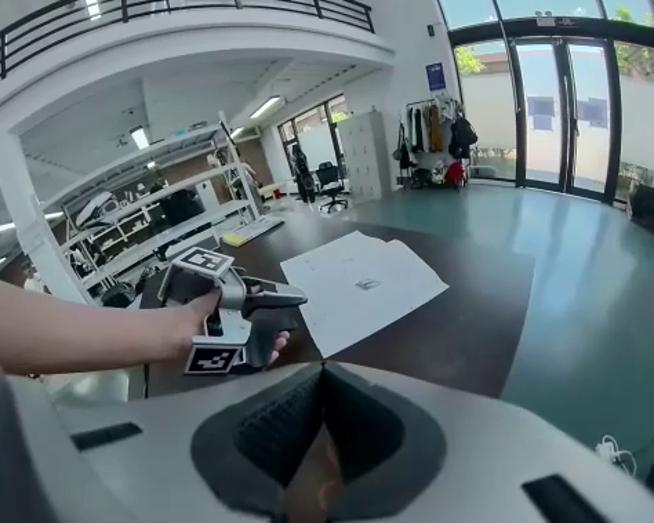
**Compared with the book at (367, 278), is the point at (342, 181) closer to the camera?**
no

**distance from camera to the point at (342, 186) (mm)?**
around 4367 mm

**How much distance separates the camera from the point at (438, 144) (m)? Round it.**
around 2.87 m

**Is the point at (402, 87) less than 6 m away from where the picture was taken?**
yes

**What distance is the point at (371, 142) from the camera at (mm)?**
around 3610 mm

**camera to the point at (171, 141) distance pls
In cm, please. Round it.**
around 150 cm

